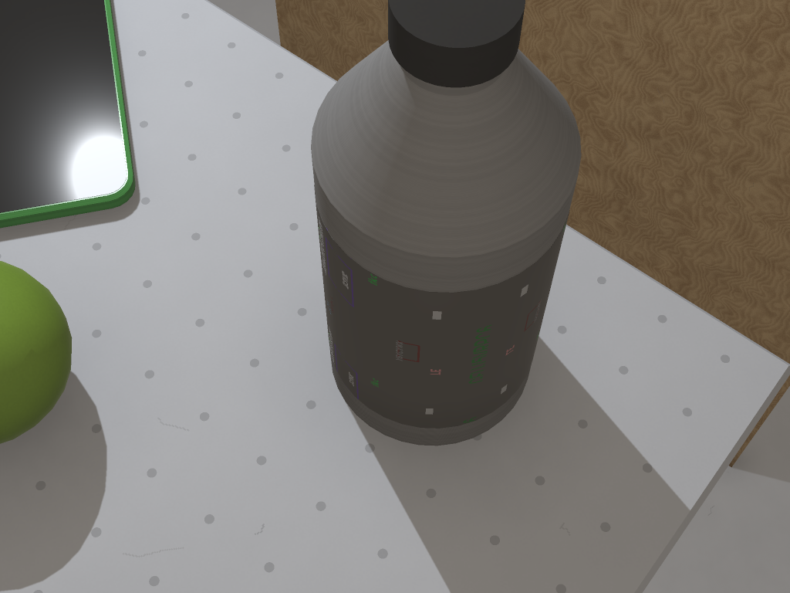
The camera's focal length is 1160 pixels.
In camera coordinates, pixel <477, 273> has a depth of 11.5 inches.
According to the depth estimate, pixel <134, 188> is 17.1 inches from the camera.
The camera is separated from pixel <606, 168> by 39.5 inches.
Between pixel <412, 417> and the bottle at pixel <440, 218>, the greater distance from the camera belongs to pixel <412, 417>.
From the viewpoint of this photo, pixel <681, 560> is 46.8 inches away.
